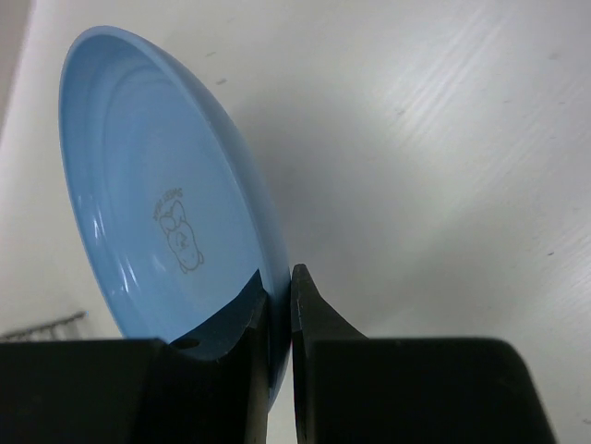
Q: Please verify whether the lens is less than 22 centimetres from the spot at pixel (x=166, y=32). Answer yes or no.
A: No
Q: What is the direct line distance between the spot at pixel (x=441, y=68) and the spot at pixel (x=259, y=106)?
A: 13.6 centimetres
Q: Can you tell if the spot at pixel (x=283, y=160) is more than 50 centimetres away from the camera? Answer yes or no.
A: No
Q: Which is closer to the camera if you compare the spot at pixel (x=441, y=68) and the spot at pixel (x=202, y=207)?
A: The spot at pixel (x=202, y=207)
Q: the camera and the spot at pixel (x=259, y=106) more than 10 centimetres apart? Answer yes or no.
A: Yes
Q: Which of these is closer to the viewer: the spot at pixel (x=103, y=137) or the spot at pixel (x=318, y=199)?
A: The spot at pixel (x=103, y=137)
Q: Give the 3D distance separating the spot at pixel (x=283, y=160) and the spot at pixel (x=166, y=32).
A: 15.6 centimetres
Q: Using depth, how far is the spot at pixel (x=202, y=207) from the spot at pixel (x=103, y=137)?
A: 8.6 centimetres
